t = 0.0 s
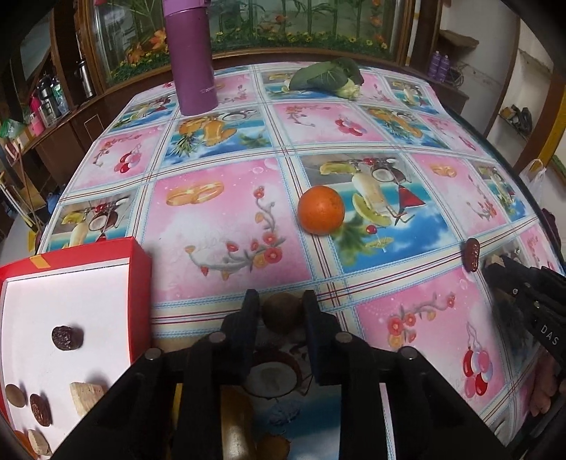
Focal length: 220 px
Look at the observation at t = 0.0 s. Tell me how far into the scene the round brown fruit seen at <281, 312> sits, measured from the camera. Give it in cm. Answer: 11.0
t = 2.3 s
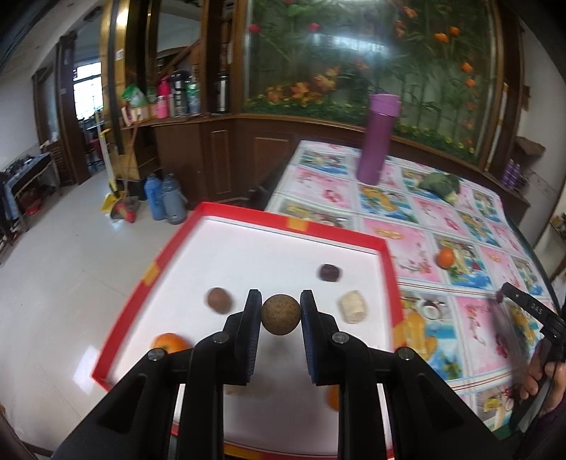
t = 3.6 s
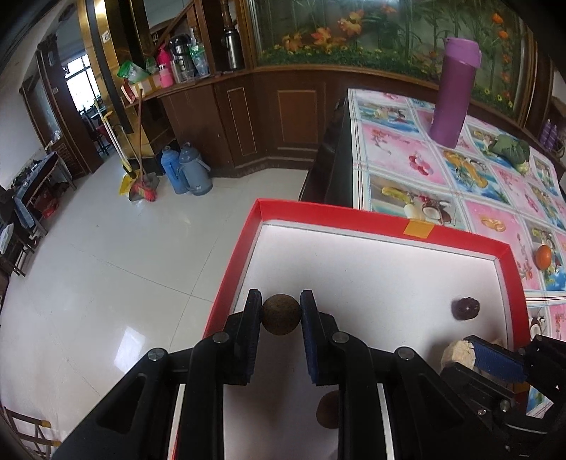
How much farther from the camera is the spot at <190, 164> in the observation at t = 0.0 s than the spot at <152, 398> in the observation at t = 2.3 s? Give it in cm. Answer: 16.0
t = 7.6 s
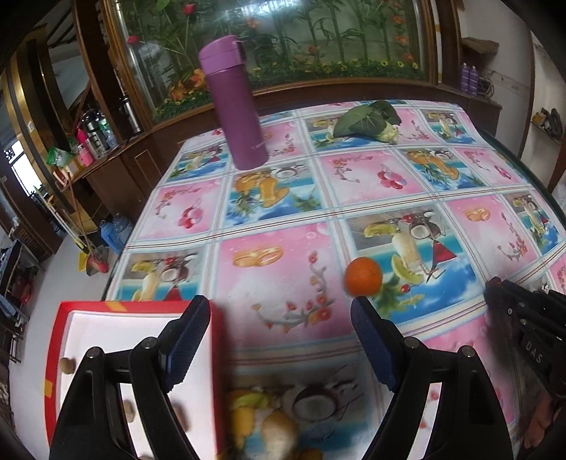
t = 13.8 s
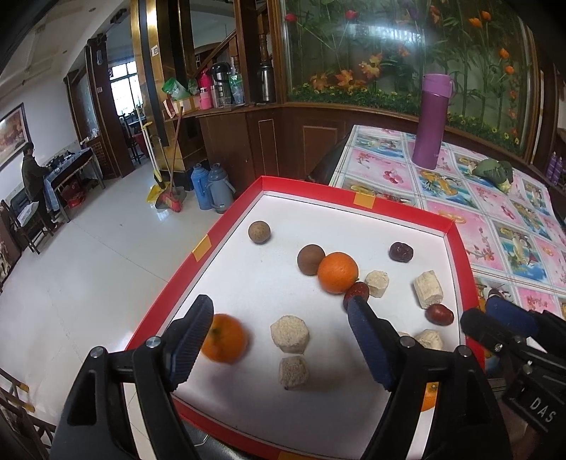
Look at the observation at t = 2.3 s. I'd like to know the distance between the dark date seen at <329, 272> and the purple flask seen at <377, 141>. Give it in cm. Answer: 34.9
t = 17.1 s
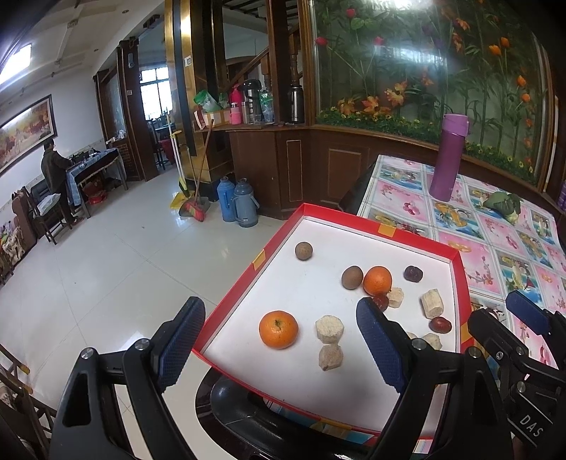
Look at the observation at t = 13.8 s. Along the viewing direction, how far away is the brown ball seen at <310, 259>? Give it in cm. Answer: 18.4
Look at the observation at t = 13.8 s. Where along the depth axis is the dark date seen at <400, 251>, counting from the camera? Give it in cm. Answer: 19.6
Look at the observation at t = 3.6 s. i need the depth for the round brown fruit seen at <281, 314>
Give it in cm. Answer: 10.9
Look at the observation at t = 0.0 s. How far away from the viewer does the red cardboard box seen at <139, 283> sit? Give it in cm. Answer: 11.3
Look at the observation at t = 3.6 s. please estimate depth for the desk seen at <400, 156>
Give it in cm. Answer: 26.6
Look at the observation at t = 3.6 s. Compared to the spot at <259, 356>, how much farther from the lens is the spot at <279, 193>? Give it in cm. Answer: 126.4
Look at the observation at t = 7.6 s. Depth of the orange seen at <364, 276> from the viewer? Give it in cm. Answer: 16.2
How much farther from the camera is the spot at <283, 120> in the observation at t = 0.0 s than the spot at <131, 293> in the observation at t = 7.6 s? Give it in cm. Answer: 3.7
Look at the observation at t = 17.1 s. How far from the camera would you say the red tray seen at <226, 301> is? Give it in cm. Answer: 20.5
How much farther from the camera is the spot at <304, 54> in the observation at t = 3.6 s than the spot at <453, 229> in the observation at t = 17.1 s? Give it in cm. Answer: 54.2
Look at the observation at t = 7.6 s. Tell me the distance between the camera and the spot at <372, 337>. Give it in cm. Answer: 8.3
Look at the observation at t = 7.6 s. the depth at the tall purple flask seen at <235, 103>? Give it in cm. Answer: 27.2
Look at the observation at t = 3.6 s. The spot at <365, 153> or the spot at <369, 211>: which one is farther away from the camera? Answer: spot at <365, 153>
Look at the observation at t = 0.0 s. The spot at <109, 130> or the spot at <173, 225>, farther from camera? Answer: spot at <109, 130>
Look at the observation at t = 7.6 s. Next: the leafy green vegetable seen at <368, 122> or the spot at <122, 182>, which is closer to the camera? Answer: leafy green vegetable seen at <368, 122>
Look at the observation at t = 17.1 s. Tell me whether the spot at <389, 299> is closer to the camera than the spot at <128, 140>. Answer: yes
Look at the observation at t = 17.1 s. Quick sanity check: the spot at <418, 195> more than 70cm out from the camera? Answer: no
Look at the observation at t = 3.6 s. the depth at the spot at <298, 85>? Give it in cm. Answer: 100.4
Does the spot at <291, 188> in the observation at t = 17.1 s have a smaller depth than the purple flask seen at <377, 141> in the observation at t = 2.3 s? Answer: no
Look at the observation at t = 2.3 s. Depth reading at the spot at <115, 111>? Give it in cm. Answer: 123.7
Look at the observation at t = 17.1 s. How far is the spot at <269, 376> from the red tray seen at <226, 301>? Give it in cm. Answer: 8.4
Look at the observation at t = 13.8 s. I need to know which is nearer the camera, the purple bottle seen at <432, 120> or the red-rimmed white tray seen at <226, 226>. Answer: red-rimmed white tray
